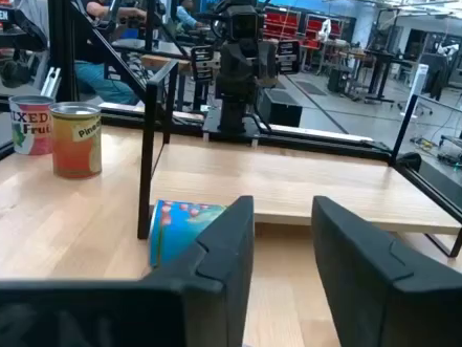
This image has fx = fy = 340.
the can at (77, 115) len (centimetres): 11
